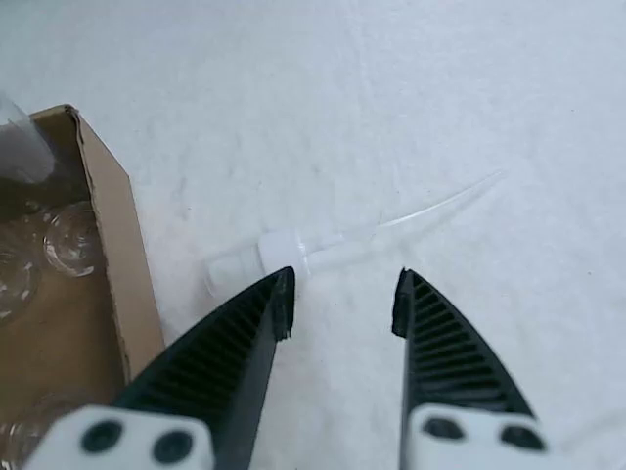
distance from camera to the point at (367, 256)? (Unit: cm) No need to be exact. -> 21 cm.
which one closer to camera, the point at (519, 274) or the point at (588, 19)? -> The point at (519, 274).
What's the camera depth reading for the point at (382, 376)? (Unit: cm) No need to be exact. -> 18 cm.
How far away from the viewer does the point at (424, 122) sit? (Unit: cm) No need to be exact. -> 24 cm.
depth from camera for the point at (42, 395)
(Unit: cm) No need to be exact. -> 19 cm.
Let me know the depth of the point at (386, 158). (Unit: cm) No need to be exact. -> 23 cm.
